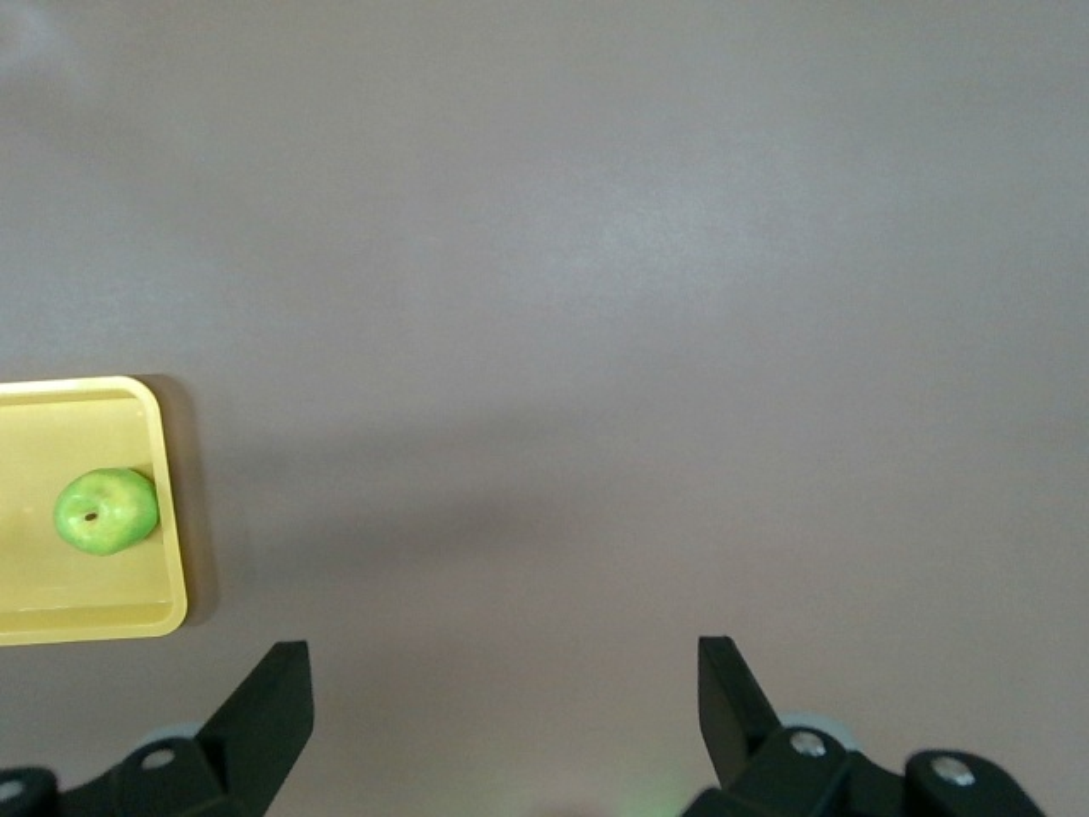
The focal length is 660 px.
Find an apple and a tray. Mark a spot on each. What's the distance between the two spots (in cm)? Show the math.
Apple: pixel (108, 513), depth ≈ 60.2 cm
Tray: pixel (85, 622), depth ≈ 67.0 cm
Gap across the image ≈ 14.1 cm
Depth gap = 67.0 − 60.2 = 6.8 cm
Distance = √(gap across the image² + depth gap²) = √(14.1² + 6.8²) = 15.7 cm
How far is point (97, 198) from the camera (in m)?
0.623
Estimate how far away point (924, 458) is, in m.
0.645
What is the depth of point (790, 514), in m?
0.656
